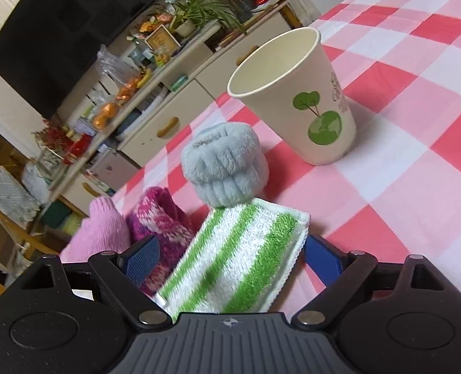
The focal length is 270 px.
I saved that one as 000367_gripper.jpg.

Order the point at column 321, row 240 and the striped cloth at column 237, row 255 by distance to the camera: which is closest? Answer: point at column 321, row 240
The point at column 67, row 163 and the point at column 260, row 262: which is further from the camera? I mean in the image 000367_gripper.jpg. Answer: point at column 67, row 163
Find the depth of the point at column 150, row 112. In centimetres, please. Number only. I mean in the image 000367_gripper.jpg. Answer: 126.5
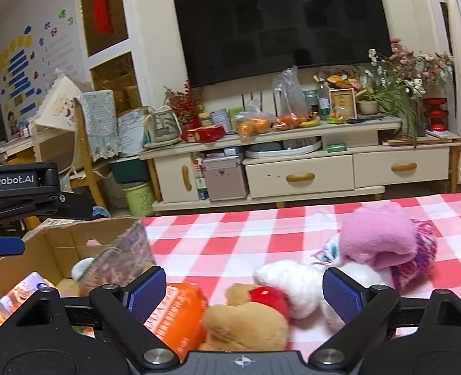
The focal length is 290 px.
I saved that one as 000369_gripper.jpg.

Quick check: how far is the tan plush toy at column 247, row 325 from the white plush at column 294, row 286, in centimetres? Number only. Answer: 8.2
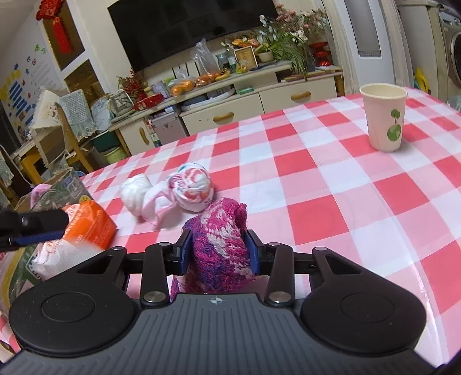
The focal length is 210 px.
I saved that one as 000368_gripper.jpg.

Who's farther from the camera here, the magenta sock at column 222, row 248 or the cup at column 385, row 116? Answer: cup
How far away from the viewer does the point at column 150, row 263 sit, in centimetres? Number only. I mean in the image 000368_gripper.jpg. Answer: 7.8
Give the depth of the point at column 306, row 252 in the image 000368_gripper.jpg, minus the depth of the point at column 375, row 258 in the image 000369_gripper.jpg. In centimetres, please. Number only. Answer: -9.3
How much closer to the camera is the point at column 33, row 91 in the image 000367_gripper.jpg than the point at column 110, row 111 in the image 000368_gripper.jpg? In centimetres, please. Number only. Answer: 37.0
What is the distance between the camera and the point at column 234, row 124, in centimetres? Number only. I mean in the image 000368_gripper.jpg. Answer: 48.2
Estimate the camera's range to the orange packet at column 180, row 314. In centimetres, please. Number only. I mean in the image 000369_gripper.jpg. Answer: 23.1
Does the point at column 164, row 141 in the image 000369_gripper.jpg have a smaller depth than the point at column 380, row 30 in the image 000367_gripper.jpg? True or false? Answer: false
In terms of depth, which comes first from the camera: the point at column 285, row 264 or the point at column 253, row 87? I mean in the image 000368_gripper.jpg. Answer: point at column 285, row 264
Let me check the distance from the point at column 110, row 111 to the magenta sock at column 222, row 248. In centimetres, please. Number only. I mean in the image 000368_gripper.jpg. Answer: 187.3
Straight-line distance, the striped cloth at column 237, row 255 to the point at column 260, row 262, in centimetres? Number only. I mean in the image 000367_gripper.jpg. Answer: 1.7
